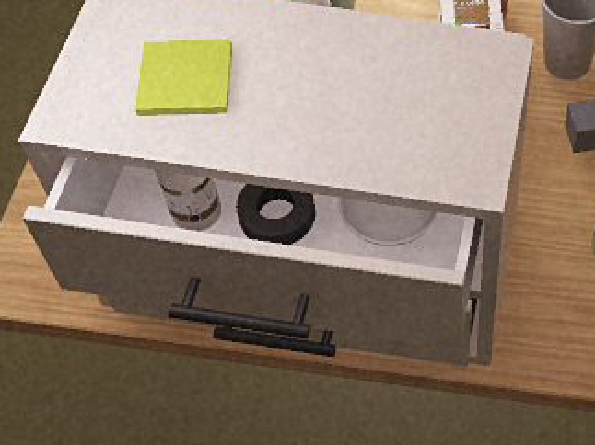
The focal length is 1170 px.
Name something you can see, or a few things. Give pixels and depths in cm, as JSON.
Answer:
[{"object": "cube", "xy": [588, 125], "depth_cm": 117.2}]

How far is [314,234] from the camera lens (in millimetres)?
1012

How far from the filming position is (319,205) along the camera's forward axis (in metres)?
1.027

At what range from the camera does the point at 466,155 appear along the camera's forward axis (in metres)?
0.890

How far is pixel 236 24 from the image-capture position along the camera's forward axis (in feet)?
3.227

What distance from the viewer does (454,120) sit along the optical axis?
0.909 meters

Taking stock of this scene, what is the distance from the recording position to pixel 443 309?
88.6cm

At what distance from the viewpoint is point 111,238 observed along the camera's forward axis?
912 mm
